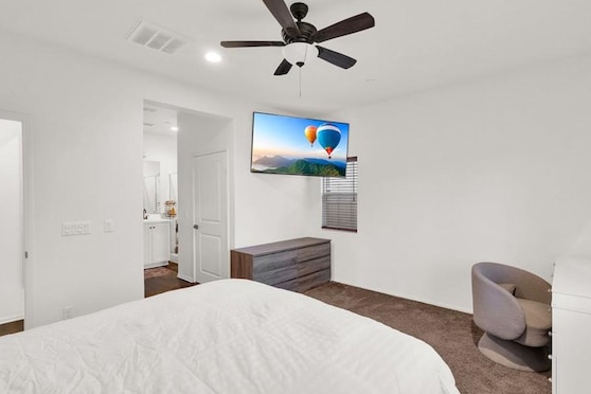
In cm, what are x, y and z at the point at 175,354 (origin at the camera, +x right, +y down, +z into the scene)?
(-51, 67, 129)

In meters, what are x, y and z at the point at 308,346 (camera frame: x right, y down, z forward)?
(0.06, 0.67, 1.31)

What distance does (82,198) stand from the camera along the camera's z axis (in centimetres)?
283

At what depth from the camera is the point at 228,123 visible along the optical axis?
4.10 metres

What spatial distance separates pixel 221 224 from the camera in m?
4.22

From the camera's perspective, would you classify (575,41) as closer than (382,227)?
Yes

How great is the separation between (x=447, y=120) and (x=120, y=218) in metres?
3.81

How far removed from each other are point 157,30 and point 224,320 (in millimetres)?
2247

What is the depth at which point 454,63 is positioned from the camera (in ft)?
9.38

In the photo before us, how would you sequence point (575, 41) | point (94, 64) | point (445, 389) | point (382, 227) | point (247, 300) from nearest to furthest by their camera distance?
1. point (445, 389)
2. point (247, 300)
3. point (575, 41)
4. point (94, 64)
5. point (382, 227)

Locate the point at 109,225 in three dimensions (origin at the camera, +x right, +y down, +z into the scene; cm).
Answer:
(-180, 27, 298)

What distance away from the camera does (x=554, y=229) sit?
2.79 meters

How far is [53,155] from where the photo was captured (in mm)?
2690

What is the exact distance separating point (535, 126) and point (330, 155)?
7.81 feet

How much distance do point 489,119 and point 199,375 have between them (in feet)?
11.8

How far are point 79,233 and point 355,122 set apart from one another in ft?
11.9

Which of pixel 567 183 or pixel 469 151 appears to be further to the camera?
pixel 469 151

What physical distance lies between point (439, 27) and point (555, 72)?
5.04ft

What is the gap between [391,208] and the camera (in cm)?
402

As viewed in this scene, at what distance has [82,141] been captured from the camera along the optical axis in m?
2.83

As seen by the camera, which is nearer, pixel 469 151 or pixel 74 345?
pixel 74 345

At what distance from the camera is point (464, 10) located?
2037 mm

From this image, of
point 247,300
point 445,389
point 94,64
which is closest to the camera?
point 445,389
